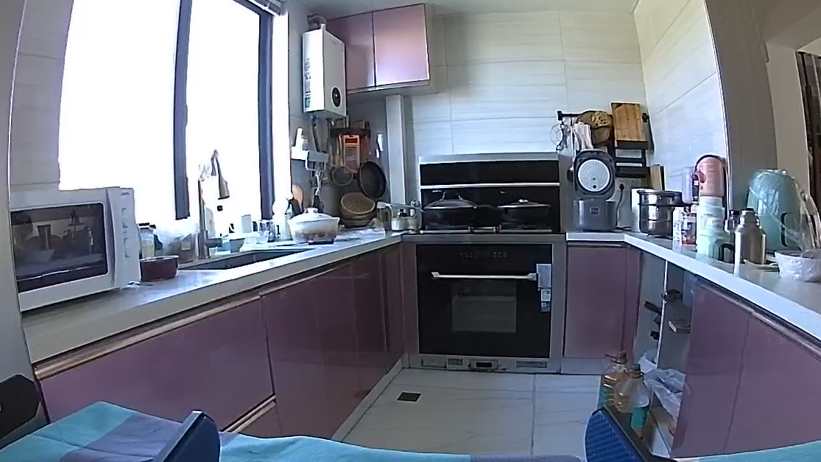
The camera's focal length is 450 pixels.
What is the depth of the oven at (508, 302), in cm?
251.7
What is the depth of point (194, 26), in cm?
171.4
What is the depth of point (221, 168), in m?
1.475
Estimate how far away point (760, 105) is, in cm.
125.9
